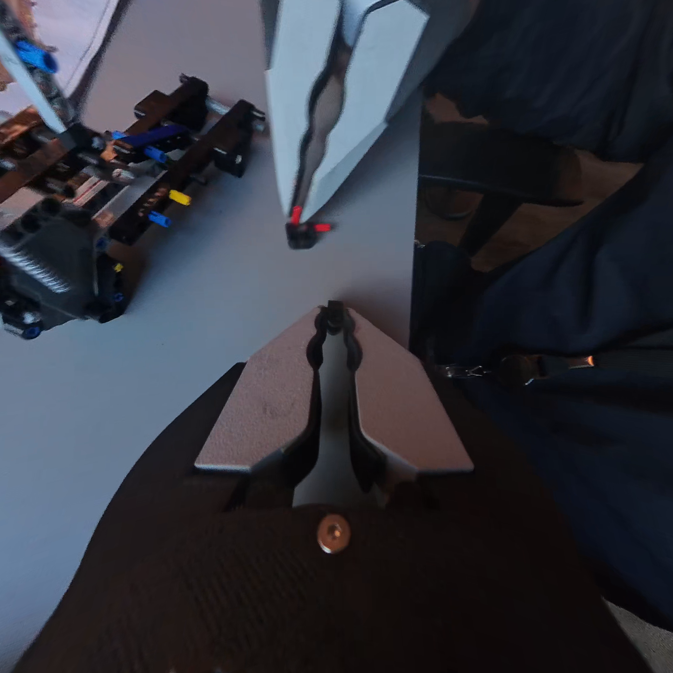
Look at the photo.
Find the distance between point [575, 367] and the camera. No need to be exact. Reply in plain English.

0.20 m or so.

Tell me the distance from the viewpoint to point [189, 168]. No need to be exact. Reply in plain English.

Approximately 0.15 m.

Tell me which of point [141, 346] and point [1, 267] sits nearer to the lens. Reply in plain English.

Going with point [1, 267].

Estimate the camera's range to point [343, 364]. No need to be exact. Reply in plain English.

It's about 0.16 m away.

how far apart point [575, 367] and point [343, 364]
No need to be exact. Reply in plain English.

0.17 m

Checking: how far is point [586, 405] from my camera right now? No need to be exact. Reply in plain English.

I'd say 0.19 m.

